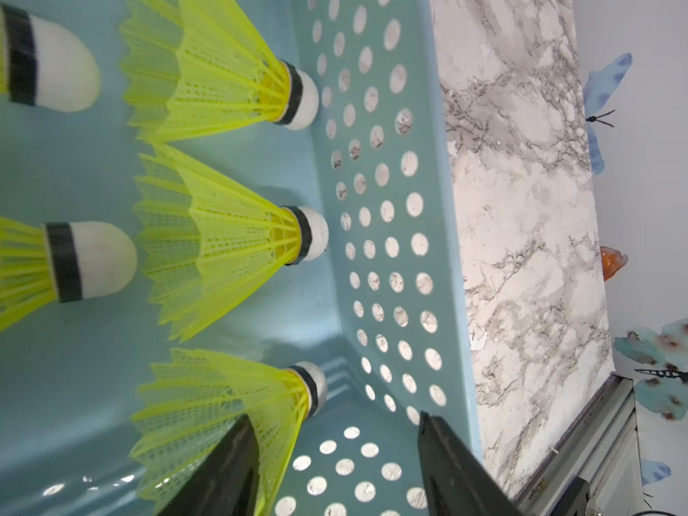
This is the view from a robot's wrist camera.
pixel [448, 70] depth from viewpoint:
0.24 m
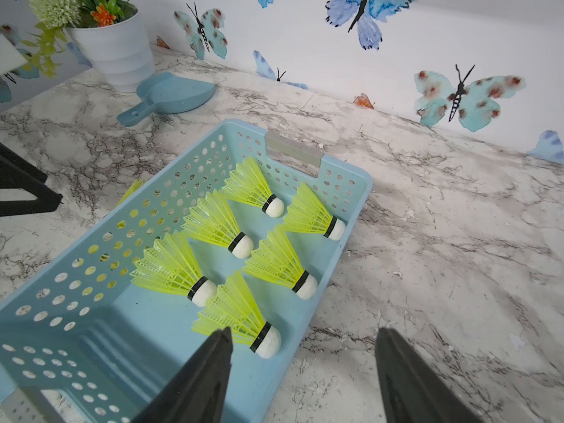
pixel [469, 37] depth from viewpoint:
0.33 m
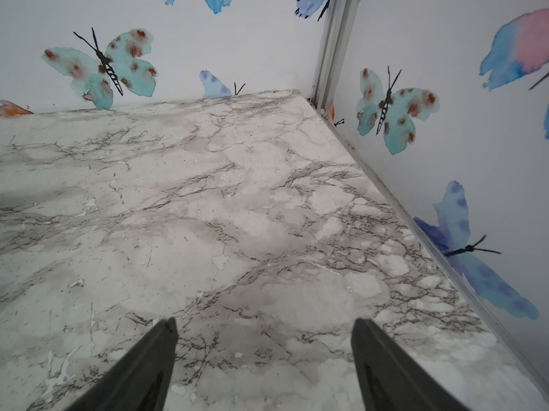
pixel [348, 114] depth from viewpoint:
0.45 m
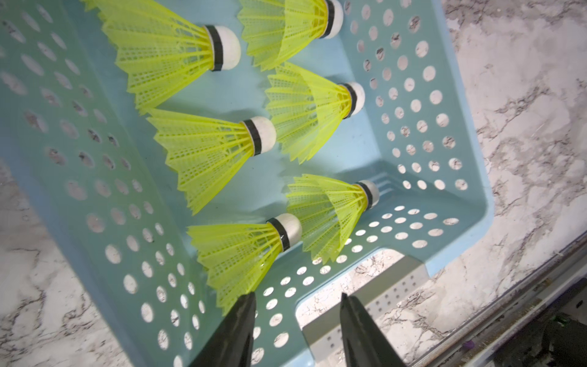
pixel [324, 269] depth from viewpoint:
0.15 m
